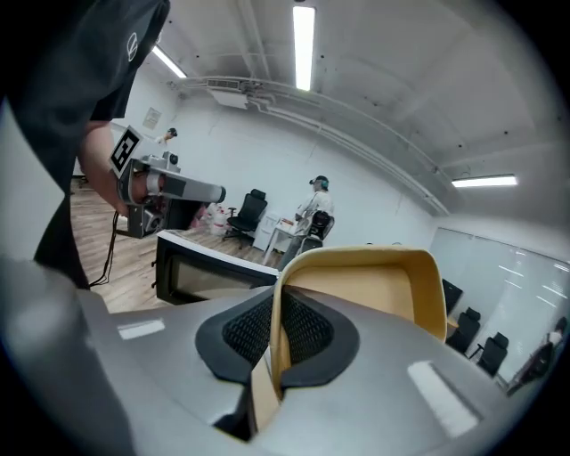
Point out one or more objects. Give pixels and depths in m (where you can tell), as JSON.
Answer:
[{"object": "container", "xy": [373, 289]}, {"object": "dark-windowed door", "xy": [210, 267], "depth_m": 0.342}]

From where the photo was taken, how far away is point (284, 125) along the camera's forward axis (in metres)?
2.79

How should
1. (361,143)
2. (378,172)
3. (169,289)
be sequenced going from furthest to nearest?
(378,172), (361,143), (169,289)

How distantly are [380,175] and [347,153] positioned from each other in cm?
95.3

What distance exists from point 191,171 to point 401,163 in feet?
17.15

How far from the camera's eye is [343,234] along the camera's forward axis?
2.90 meters

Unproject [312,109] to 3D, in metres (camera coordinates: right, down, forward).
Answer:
(0.611, -2.622, 2.469)

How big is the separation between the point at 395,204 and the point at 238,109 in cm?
464.4

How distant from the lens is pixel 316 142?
2779mm

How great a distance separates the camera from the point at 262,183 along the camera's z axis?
298.1 centimetres

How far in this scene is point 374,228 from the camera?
2807 mm

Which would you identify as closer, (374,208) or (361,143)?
(361,143)

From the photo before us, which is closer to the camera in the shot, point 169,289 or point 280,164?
point 169,289

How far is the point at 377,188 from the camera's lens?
8.976 ft

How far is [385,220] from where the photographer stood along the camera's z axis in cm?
276.4

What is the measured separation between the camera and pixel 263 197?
111.37 inches

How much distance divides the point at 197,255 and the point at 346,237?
10.025 feet

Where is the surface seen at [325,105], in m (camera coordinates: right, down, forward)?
(0.820, -2.427, 2.149)
